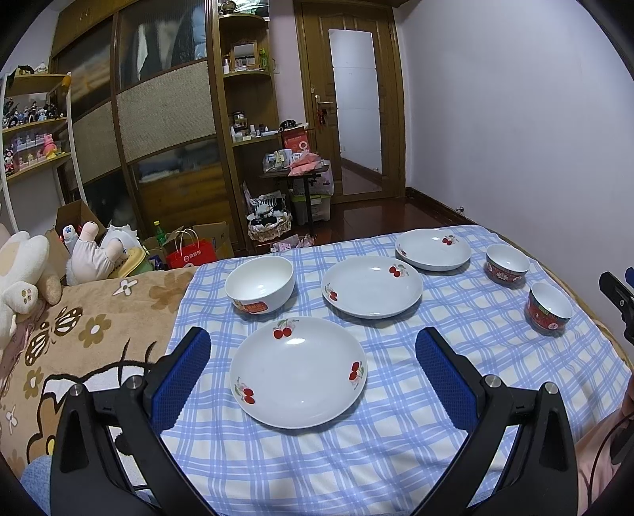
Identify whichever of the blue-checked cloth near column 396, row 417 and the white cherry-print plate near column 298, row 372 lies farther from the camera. The white cherry-print plate.
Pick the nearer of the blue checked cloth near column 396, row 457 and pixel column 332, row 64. The blue checked cloth near column 396, row 457.
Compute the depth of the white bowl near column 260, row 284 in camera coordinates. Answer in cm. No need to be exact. Roughly 49 centimeters.
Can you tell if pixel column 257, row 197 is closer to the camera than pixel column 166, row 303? No.
